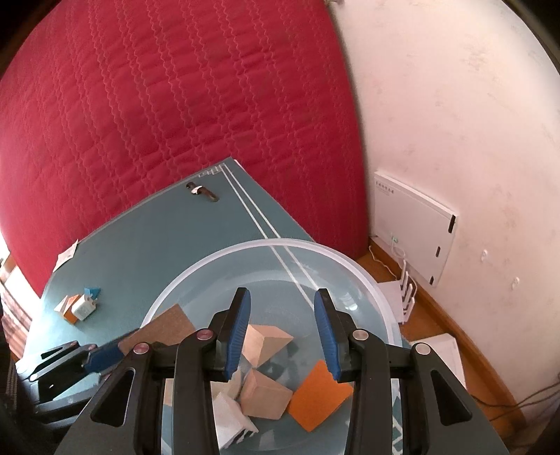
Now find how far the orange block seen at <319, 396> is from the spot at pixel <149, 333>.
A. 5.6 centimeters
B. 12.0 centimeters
B
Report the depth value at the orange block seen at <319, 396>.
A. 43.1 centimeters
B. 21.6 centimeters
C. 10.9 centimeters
C
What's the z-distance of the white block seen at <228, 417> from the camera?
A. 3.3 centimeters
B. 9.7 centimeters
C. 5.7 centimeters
B
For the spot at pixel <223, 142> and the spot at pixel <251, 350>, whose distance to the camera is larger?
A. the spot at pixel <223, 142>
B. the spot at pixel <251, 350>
A
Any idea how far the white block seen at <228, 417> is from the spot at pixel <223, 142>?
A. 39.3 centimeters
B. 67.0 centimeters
B
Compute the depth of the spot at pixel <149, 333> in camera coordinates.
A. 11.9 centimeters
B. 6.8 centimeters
A
